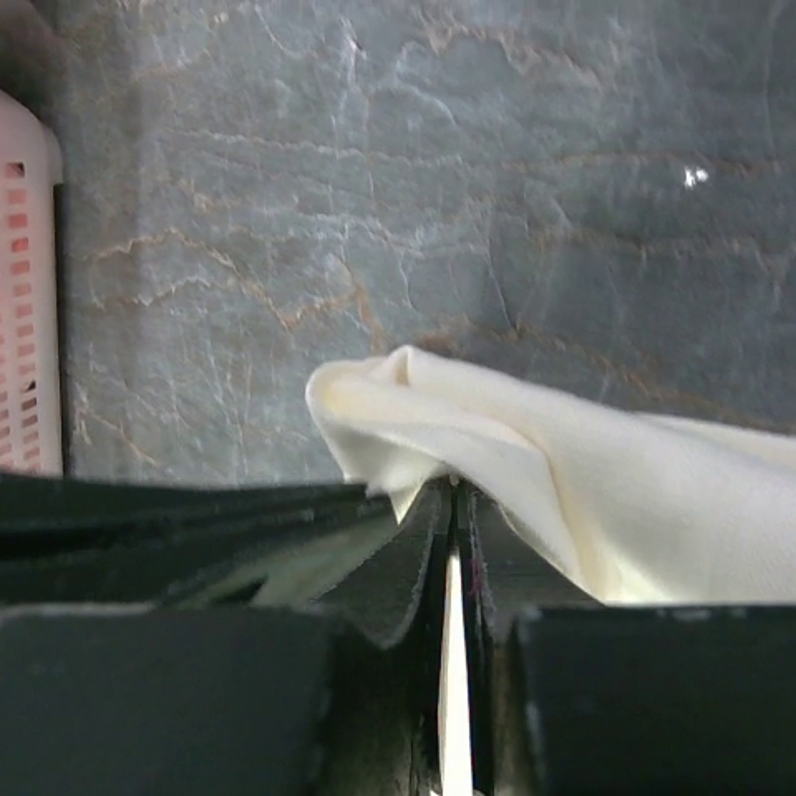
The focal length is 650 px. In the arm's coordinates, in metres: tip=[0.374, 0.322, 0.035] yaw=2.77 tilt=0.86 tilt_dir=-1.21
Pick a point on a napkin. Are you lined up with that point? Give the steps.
Napkin: at (684, 498)
Spot straight below the gripper: (456, 490)
Error right in the image ≈ 0.047 m
Error up in the image ≈ 0.006 m
Image right, in the arm's axes = (cos(yaw), sin(yaw)) = (cos(2.77), sin(2.77)) = (-0.932, 0.363)
Image up, in the arm's axes = (-sin(yaw), cos(yaw)) = (-0.363, -0.932)
Move = error right · image right + error up · image up = 0.047 · (-0.932, 0.363) + 0.006 · (-0.363, -0.932) = (-0.046, 0.011) m
Target = tip + move = (0.374, 0.322) + (-0.046, 0.011) = (0.328, 0.333) m
Distance to move = √((-0.046)² + 0.011²) = 0.047 m
Lined up (within 0.02 m)? 0.047 ≥ 0.02, so no
